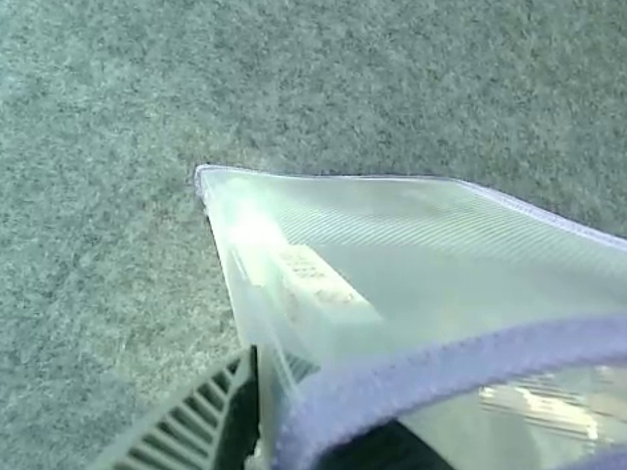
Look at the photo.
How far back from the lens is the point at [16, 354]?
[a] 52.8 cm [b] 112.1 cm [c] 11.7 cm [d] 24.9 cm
[d]
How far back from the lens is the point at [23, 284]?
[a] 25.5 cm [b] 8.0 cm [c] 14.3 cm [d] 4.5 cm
[a]
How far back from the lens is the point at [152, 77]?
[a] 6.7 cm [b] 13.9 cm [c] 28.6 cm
[c]
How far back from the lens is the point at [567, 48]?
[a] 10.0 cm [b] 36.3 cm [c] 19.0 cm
[b]
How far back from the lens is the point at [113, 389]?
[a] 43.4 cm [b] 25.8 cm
[b]
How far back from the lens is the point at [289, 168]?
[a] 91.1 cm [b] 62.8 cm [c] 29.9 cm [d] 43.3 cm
[c]
